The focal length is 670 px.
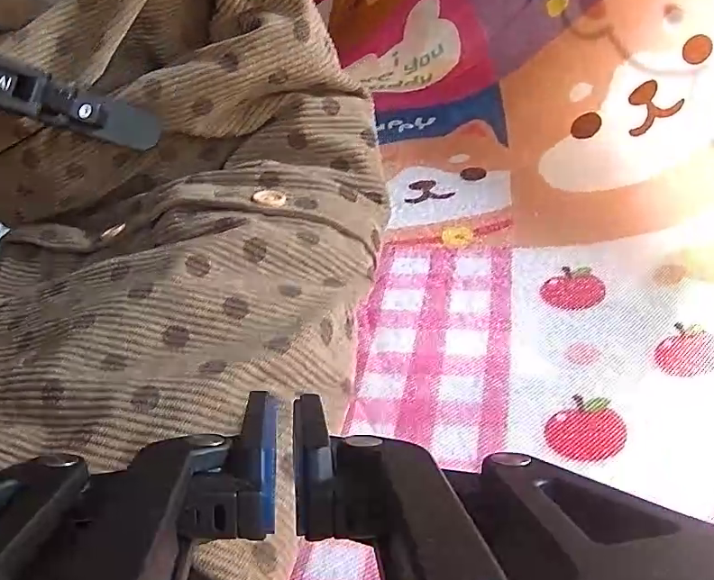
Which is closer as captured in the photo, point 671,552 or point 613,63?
point 671,552

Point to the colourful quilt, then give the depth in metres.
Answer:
(678, 110), 0.337 metres

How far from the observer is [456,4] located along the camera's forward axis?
1.779ft

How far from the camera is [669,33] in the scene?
0.359 meters

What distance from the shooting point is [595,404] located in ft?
0.777

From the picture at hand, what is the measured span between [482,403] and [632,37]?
27.5 centimetres

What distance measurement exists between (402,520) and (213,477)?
34 millimetres

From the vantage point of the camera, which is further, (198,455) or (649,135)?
(649,135)

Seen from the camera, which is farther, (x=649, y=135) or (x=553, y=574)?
(x=649, y=135)

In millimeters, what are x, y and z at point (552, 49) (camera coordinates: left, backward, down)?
(-140, -438, -166)

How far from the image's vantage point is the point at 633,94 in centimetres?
36.7

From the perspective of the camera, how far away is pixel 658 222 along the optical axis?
311mm

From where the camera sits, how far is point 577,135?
389 mm

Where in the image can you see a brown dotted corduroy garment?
(146, 272)

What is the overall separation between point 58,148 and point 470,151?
260mm

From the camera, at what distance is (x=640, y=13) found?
1.251 feet

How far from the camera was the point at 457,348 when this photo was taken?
0.274m

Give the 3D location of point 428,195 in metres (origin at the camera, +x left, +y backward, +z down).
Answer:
(-0.042, -0.384, -0.054)

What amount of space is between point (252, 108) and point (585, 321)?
0.164 meters
